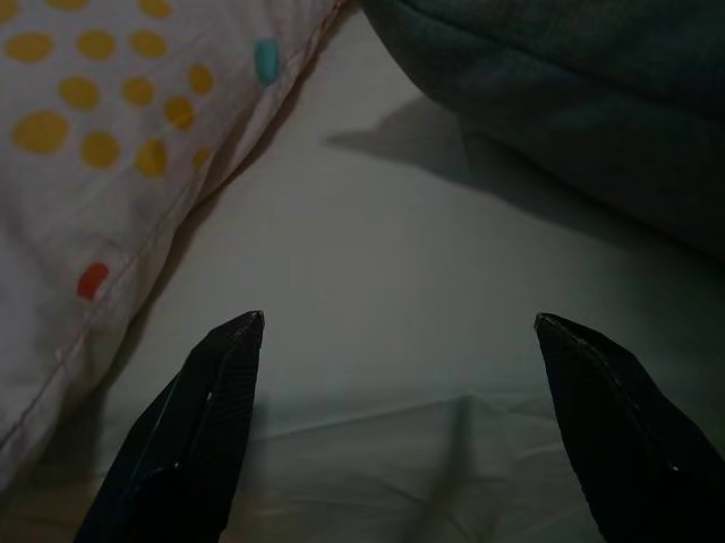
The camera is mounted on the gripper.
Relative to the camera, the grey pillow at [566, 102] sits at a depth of 19 cm.
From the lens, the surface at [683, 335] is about 20 cm away.
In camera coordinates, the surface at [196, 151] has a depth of 22 cm.
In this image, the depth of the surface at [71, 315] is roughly 16 cm.
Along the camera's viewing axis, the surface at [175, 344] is 20 cm out.
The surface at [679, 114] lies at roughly 17 cm from the camera.
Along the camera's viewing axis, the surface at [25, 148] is 16 cm out.
